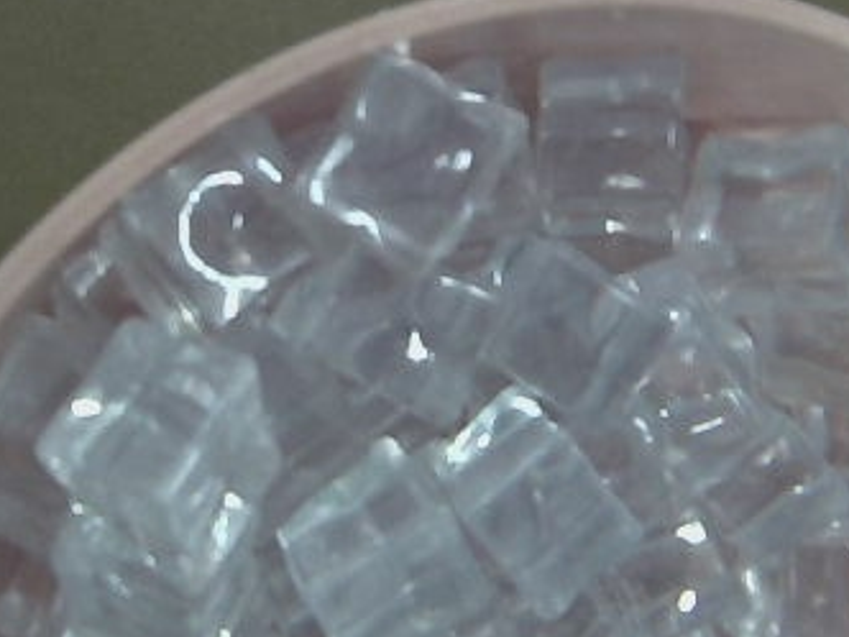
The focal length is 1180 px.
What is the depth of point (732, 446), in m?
0.195
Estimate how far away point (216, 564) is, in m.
0.175
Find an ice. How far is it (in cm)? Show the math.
Pixel: (415, 157)
Opposite edges: (363, 233), (459, 88)
Apparent size = √((459 − 363)² + (233 − 88)²) = 174 px
Real size ≈ 2.9 cm
Depth = focal length × real size ÷ apparent size = 1180 × 2.9 ÷ 174 = 19.7 cm
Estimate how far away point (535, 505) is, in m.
0.186
